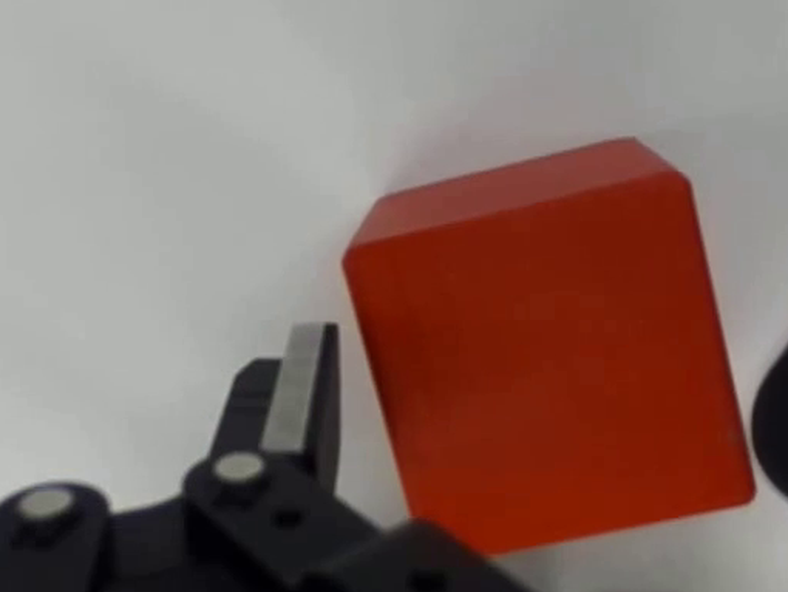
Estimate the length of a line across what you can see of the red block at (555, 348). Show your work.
Real span ≈ 5.2 cm
Opposite edges: (377, 388), (716, 313)
Span in the image = √((716 − 377)² + (388 − 313)²) = 347 px
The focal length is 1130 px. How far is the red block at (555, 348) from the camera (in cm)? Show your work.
Depth = focal length × real span ÷ span in the image = 1130 × 5.2 ÷ 347 = 16.9 cm
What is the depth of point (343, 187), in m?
0.22
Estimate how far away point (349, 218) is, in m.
0.22
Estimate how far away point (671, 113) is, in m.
0.21
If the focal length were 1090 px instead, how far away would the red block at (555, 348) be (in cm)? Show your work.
Depth = focal length × real span ÷ span in the image = 1090 × 5.2 ÷ 347 = 16.3 cm
